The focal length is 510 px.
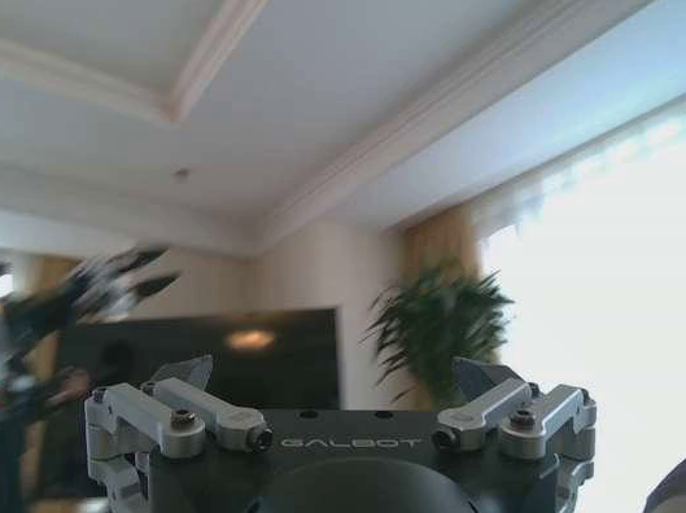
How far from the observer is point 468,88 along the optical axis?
2257mm

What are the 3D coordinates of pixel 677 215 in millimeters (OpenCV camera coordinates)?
(1472, -181, 2319)

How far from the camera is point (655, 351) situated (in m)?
2.289

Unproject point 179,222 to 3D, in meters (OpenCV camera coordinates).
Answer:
(-1.111, -0.234, 3.385)

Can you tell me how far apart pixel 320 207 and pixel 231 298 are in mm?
1056

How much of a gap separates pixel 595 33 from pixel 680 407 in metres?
1.542

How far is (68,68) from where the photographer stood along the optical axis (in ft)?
7.120

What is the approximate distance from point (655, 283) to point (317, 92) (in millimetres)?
1749

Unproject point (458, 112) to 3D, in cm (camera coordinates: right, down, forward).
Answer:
(51.3, -64.7, 229.2)

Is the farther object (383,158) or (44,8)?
(383,158)

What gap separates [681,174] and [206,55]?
216.1 centimetres

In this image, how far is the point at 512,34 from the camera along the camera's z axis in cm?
207.1

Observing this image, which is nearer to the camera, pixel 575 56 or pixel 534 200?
pixel 575 56

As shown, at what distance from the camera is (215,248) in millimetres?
3514

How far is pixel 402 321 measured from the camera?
2374mm

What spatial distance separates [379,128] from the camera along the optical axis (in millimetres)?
2663

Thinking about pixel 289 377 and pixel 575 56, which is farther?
pixel 289 377

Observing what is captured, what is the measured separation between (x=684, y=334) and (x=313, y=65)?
1940 mm

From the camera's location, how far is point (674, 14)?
1763 millimetres

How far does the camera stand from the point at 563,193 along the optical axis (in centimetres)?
276.8

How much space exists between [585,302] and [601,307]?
8.2 cm
